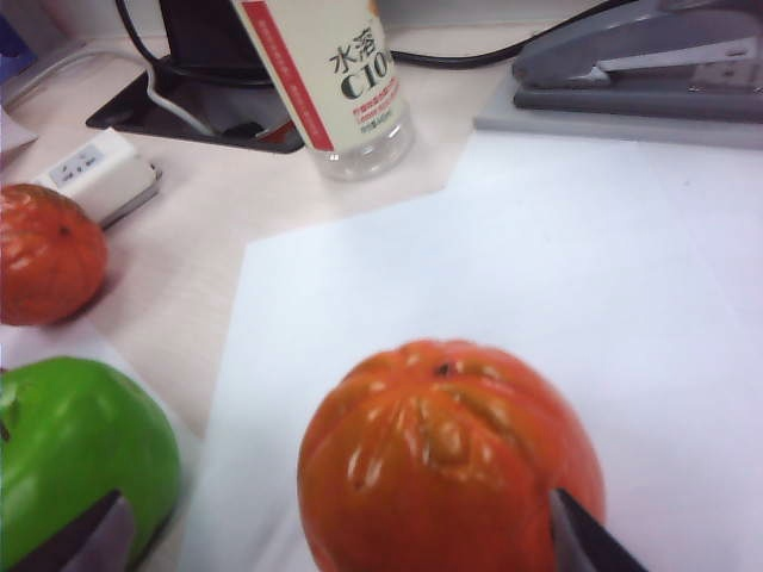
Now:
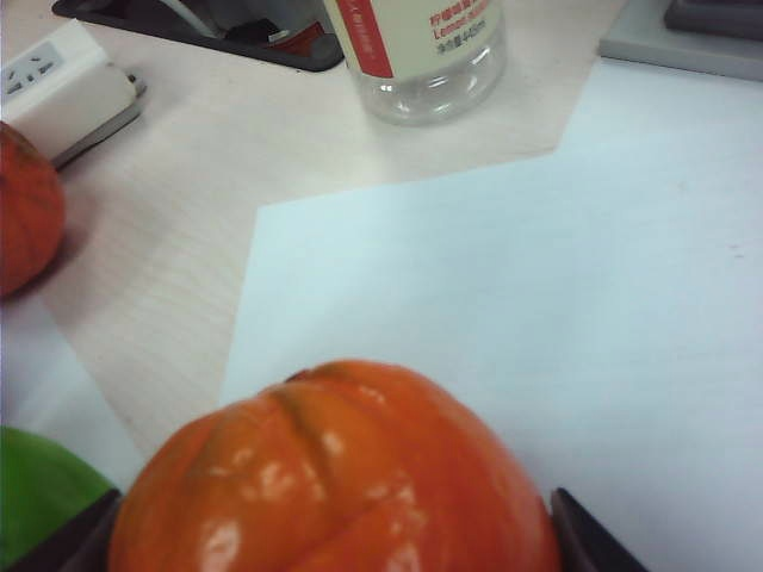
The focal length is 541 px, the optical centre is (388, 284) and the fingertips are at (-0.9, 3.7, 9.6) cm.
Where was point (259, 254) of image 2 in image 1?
[247, 273]
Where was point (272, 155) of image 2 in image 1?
[256, 209]
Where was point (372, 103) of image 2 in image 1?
[326, 169]
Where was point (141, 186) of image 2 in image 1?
[161, 238]
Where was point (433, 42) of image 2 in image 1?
[357, 126]
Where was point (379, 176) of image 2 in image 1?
[331, 216]
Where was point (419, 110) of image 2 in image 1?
[358, 171]
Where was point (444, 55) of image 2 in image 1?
[366, 133]
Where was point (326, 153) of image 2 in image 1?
[294, 204]
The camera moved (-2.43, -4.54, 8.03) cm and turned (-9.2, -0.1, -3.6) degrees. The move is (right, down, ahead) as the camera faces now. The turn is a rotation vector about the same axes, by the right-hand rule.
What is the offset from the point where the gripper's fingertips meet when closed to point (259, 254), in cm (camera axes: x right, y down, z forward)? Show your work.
In image 1: (247, 273)
Lens distortion: small
Corrected for the turn = (247, 273) rotated by (9.2, 0.1, 3.6) degrees = (249, 176)
Shift in y = 176 - 254 = -78 px
Pixels from centre = 176 - 284 = -108 px
Depth = (focal length * move down - pixels from centre * move ahead) / shift = (541 * (-4.54) - (-108) * 8.03) / (-78) = (-2456.14 - (-867.24)) / (-78) = -1588.9 / (-78) = 20.4 cm
Right of the camera = (x - centre x) * depth / focal length = (259 - 388) * 20.4 / 541 = -4.9 cm
Down from the camera = (y - centre y) * depth / focal length = (254 - 284) * 20.4 / 541 = -1.1 cm
Offset = (right, down, depth) - fingertips = (-4.9, -1.1, 20.4) - (-0.9, 3.7, 9.6) = (-4.0, -4.8, 10.8) cm
Is that point where the fingertips would close? no
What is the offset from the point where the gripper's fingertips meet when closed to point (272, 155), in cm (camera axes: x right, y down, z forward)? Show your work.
In image 1: (256, 209)
Lens distortion: small
Corrected for the turn = (256, 209) rotated by (9.2, 0.1, 3.6) degrees = (260, 109)
Shift in y = 109 - 155 = -46 px
Pixels from centre = 109 - 284 = -175 px
Depth = (focal length * move down - pixels from centre * move ahead) / shift = (541 * (-4.54) - (-175) * 8.03) / (-46) = (-2456.14 - (-1405.25)) / (-46) = -1050.89 / (-46) = 22.8 cm
Right of the camera = (x - centre x) * depth / focal length = (272 - 388) * 22.8 / 541 = -4.9 cm
Down from the camera = (y - centre y) * depth / focal length = (155 - 284) * 22.8 / 541 = -5.4 cm
Offset = (right, down, depth) - fingertips = (-4.9, -5.4, 22.8) - (-0.9, 3.7, 9.6) = (-4.0, -9.1, 13.2) cm
Is that point where the fingertips would close? no
